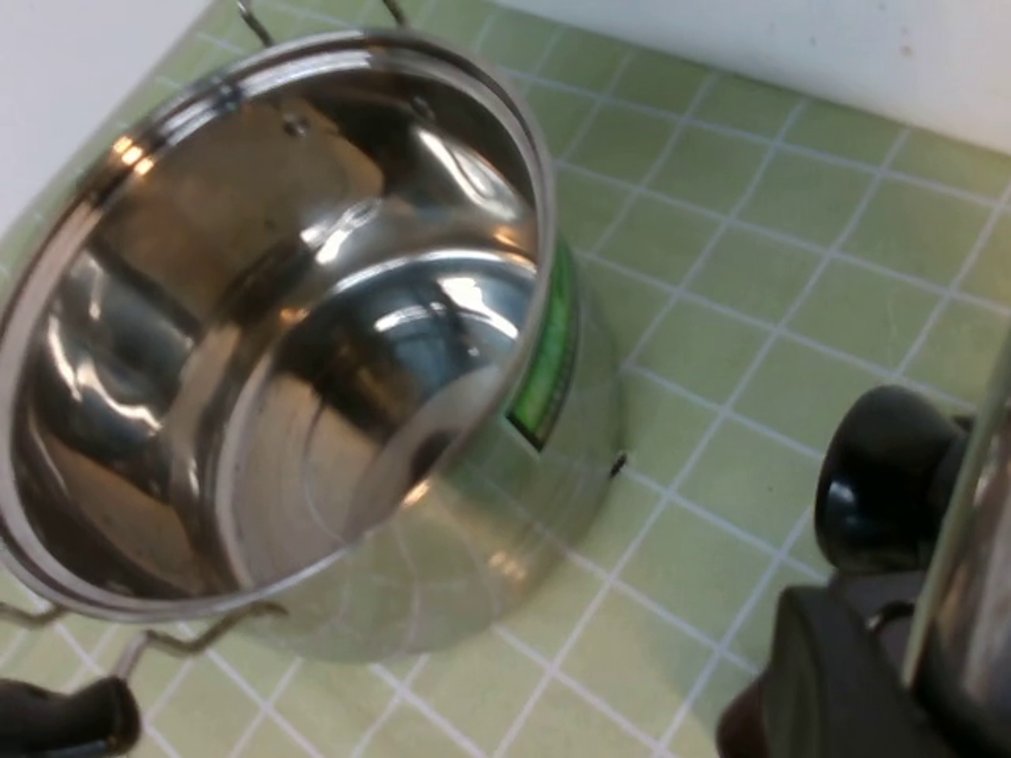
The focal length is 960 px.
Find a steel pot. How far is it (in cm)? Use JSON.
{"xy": [310, 398], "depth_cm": 45.2}
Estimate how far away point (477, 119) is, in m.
0.358
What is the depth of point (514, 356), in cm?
28.3
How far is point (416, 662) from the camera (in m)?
0.393
